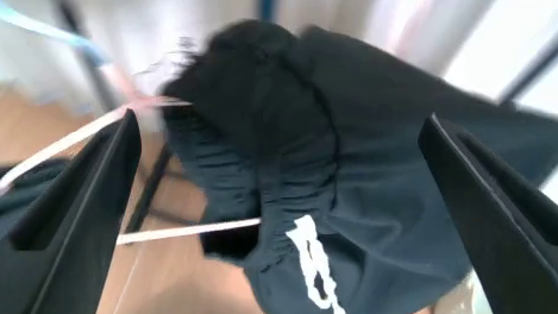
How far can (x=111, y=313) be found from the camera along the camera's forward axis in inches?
45.74

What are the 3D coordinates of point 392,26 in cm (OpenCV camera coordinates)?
(21.5, -25.0, 74.2)

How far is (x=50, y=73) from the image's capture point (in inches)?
44.13

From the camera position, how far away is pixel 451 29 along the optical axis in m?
0.71

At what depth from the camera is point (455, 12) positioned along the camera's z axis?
2.231 ft

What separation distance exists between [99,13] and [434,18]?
0.72 m

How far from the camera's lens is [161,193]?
1363mm

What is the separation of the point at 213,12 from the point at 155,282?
867mm

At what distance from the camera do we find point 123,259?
4.082 feet

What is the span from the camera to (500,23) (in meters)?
0.68

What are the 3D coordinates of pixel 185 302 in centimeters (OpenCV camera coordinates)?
(-29.8, 45.9, 120.0)

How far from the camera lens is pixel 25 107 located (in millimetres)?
1193

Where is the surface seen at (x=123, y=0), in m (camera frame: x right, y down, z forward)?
(-0.343, -0.344, 0.809)

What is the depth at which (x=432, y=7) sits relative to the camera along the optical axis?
2.229ft
